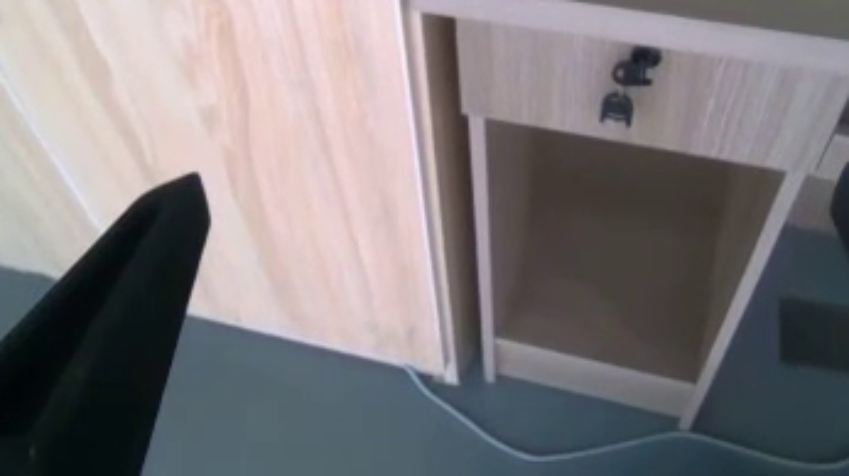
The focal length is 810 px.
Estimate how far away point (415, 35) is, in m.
0.630
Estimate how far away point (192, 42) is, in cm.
69.7
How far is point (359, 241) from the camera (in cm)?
87.5
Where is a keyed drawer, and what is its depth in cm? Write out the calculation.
Position in the image: (749, 114)
Opposite edges: (462, 66), (833, 126)
Apparent size = √((833 - 462)² + (126 - 66)²) = 376 px
Physical size ≈ 28.7 cm
Depth = focal length × physical size / apparent size = 810 × 28.7 / 376 = 61.8 cm
